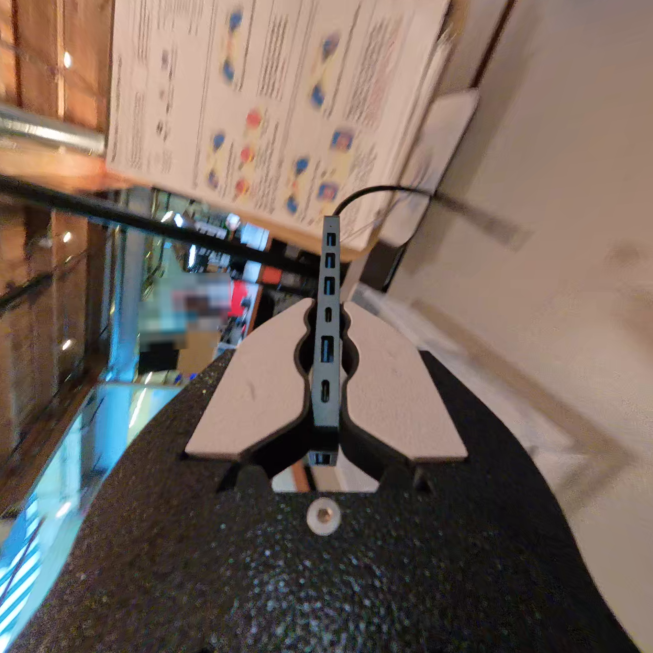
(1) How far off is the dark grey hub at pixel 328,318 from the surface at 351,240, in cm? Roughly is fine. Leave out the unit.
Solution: 30
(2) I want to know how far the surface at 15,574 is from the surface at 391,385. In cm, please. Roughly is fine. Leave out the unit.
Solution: 717
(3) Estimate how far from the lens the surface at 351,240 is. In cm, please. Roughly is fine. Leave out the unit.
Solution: 39
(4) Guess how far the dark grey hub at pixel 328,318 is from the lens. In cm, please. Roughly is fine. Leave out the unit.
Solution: 12
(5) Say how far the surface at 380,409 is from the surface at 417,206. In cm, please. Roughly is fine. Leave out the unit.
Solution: 47
